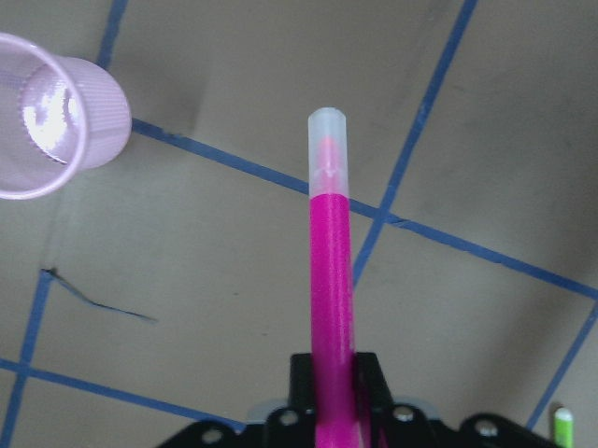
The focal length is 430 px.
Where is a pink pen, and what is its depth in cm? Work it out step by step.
Pixel: (333, 350)
Edges: (312, 278), (352, 277)
Size in pixels = √((352 − 312)² + (278 − 277)²) = 40 px
Physical size ≈ 1.4 cm
Distance from the camera = focal length × physical size ÷ size in pixels = 430 × 1.4 ÷ 40 = 15.1 cm
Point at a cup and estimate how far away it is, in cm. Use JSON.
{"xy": [65, 111], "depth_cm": 32.0}
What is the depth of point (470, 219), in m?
0.380
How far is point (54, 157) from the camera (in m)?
0.329
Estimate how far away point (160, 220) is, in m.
0.356
